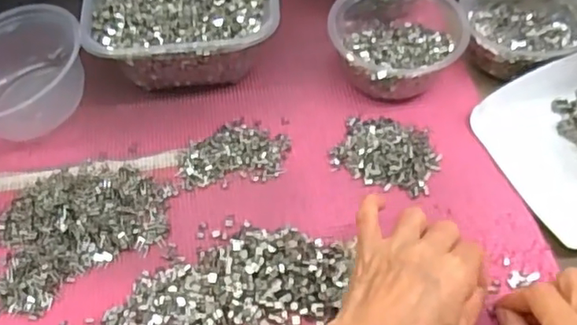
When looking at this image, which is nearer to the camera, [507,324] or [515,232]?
[507,324]

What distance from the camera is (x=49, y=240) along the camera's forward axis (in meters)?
0.450

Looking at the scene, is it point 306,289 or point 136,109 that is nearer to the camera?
point 306,289

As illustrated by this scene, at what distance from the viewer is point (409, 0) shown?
0.569 metres

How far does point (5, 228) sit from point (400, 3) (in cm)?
40.7

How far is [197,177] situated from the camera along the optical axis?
0.488 m

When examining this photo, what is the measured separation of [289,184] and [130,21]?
20.8cm

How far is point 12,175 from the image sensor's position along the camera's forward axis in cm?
49.4

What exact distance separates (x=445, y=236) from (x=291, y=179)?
0.142 meters

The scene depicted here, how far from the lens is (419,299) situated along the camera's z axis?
1.157ft

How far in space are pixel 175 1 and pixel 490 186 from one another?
0.321 meters

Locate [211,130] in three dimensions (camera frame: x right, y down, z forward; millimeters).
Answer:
(-69, -29, 519)

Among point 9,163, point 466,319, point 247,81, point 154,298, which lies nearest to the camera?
point 466,319

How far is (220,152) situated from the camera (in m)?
0.498

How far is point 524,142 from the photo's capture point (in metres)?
0.508

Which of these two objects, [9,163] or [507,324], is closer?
[507,324]

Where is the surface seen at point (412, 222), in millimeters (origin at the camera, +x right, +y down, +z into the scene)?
(82, 40, 403)

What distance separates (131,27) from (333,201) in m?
0.235

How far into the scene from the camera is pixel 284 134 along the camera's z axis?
513 mm

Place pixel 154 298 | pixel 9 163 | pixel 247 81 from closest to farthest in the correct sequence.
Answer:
pixel 154 298, pixel 9 163, pixel 247 81

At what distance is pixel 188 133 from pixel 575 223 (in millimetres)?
316

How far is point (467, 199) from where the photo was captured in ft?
1.566

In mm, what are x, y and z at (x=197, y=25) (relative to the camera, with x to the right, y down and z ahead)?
(-79, -120, 509)
